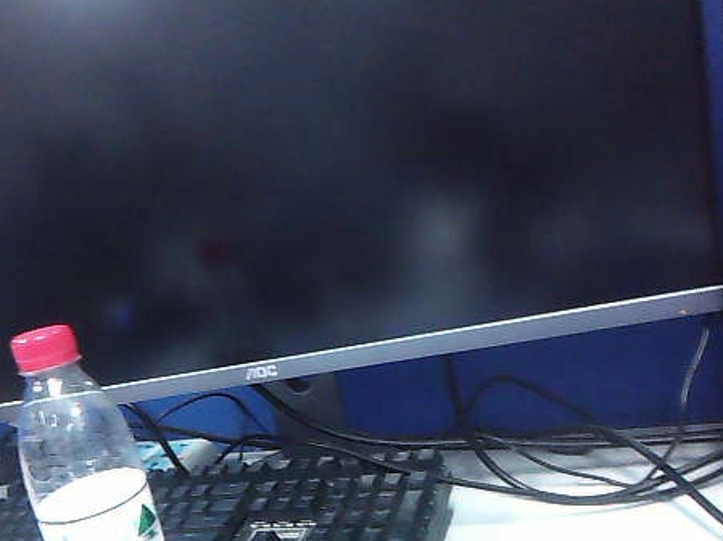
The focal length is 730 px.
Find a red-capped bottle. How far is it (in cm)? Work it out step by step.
Location: (86, 479)
Opposite edges: (34, 507), (143, 474)
Apparent size = √((143 − 34)² + (507 − 474)²) = 114 px
Real size ≈ 6.0 cm
Distance from the camera = focal length × real size ÷ apparent size = 730 × 6.0 ÷ 114 = 38.4 cm
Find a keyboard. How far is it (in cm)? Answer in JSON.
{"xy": [279, 535], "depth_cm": 51.3}
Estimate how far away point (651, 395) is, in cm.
61.3
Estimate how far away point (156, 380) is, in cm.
56.0
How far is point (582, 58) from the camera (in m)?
0.43
